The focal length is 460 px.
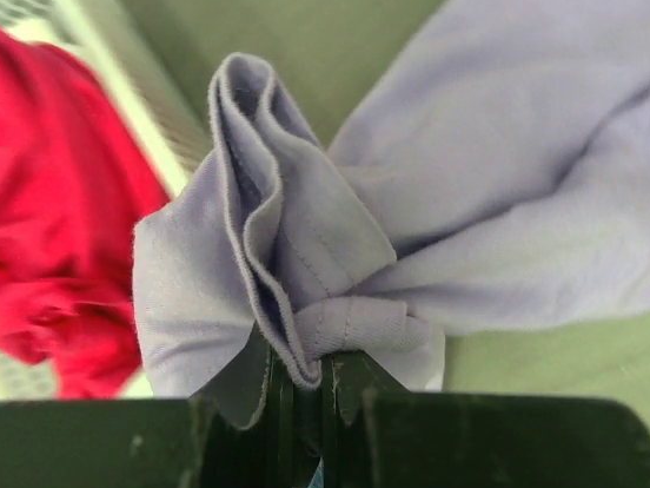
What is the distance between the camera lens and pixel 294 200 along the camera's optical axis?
125mm

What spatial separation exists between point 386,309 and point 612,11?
179 millimetres

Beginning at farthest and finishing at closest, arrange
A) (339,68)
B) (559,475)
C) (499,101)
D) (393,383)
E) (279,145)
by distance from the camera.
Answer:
(339,68) > (499,101) > (279,145) > (393,383) > (559,475)

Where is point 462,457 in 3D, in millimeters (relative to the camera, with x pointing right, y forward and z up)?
(9, 31, -15)

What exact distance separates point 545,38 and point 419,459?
8.77 inches

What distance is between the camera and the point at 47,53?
0.725ft

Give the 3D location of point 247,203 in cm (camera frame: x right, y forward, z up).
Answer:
(-2.0, 12.2, 1.1)

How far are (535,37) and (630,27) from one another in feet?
0.125

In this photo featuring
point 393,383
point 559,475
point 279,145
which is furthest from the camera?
point 279,145

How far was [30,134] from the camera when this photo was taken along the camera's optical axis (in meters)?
0.212

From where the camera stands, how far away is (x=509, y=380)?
253 mm

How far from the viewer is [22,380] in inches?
13.48

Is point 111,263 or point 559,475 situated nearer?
point 559,475

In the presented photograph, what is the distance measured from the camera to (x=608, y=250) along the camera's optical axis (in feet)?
0.558

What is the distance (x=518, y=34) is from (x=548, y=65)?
0.064 ft

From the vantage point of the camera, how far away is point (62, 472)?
0.097 feet

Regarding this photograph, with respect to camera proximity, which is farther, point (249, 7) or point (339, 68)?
point (249, 7)

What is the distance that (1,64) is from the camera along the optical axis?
0.206 m

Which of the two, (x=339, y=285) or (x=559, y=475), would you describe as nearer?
(x=559, y=475)

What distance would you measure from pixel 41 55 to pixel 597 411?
25.8 cm

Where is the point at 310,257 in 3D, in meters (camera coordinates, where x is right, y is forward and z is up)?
(-0.004, 0.126, -0.004)

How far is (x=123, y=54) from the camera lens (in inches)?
10.05

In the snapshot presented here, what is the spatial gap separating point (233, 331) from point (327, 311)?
0.092 ft
